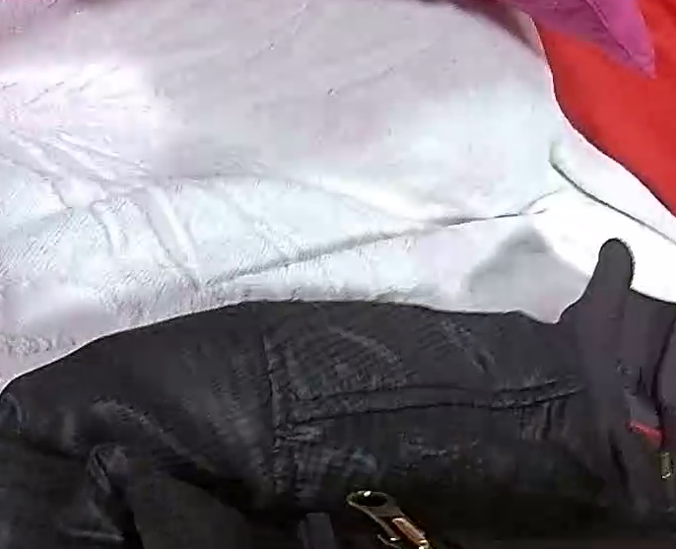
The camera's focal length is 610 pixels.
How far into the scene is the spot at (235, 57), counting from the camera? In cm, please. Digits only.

26.3

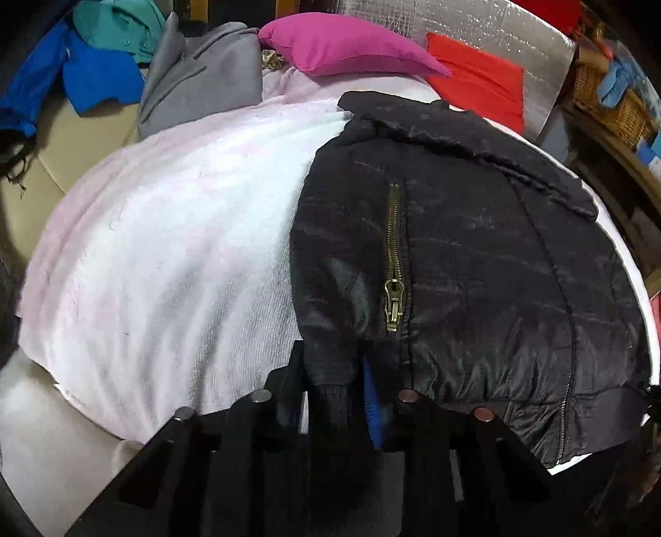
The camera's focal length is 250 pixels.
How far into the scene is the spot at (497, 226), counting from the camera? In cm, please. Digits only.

20.0

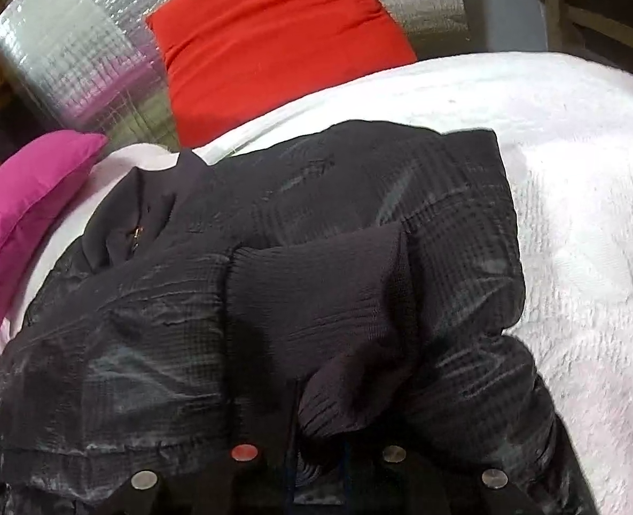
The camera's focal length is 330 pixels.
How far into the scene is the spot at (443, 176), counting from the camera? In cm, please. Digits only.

14.0

